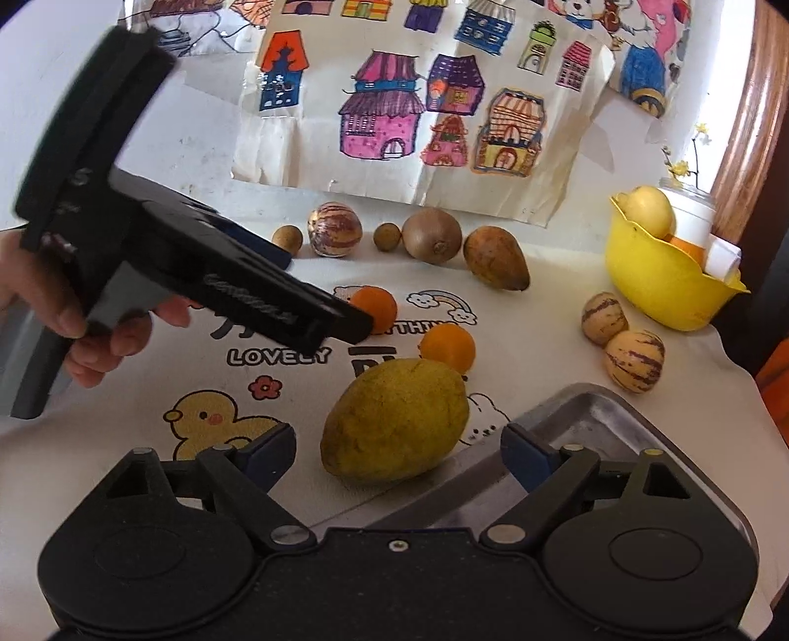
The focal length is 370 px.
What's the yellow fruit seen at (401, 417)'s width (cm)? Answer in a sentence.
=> To grasp the yellow fruit seen at (401, 417), the gripper must open about 6.7cm.
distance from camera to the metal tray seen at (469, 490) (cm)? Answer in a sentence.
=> In camera coordinates, the metal tray seen at (469, 490) has a depth of 18.4cm.
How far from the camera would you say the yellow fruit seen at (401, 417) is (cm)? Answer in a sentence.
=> In camera coordinates, the yellow fruit seen at (401, 417) has a depth of 15.6cm.
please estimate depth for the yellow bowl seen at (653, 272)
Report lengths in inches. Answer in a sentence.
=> The yellow bowl seen at (653, 272) sits 12.6in from the camera.
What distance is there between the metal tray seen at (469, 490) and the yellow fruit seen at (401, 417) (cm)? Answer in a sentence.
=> The distance from the metal tray seen at (469, 490) to the yellow fruit seen at (401, 417) is 6.6cm.
